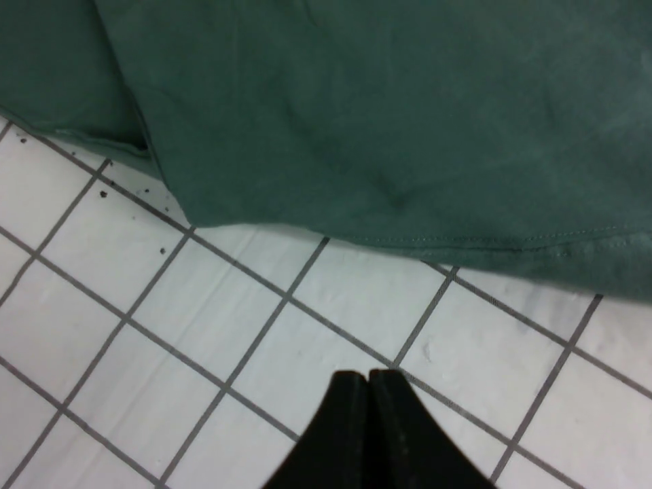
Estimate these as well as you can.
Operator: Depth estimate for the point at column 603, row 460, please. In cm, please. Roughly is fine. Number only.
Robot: 21
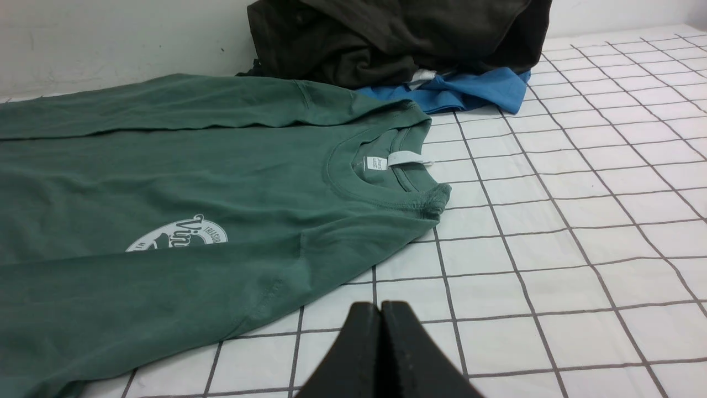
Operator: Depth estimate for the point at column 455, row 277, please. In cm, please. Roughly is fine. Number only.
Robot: 35
